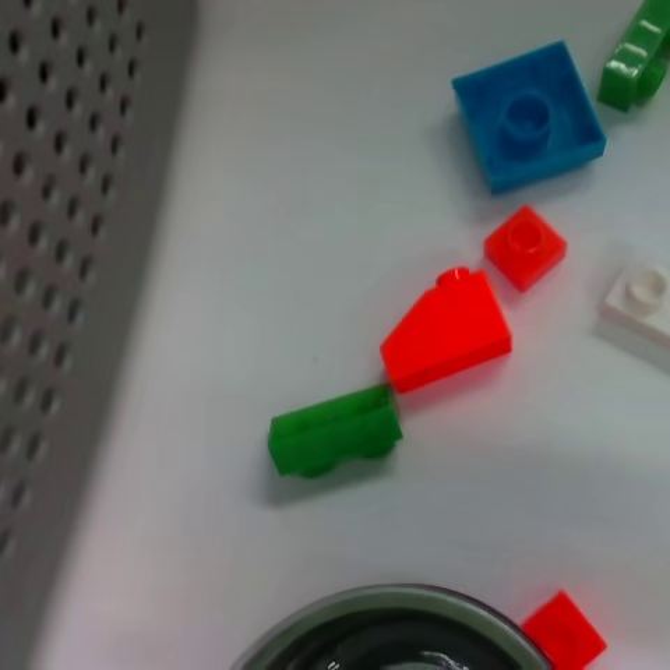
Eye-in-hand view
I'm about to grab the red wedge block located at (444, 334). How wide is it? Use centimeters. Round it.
~2 cm
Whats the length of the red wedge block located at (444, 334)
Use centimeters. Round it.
~3 cm
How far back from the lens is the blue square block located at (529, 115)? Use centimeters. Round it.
~23 cm
